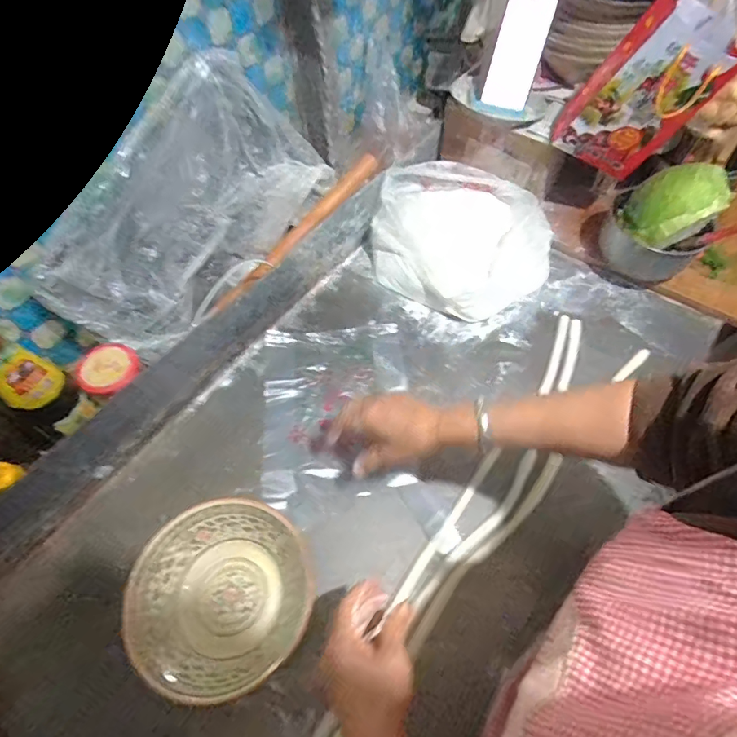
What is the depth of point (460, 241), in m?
0.742
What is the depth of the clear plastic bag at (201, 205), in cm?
63.2
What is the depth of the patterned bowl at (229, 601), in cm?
53.0
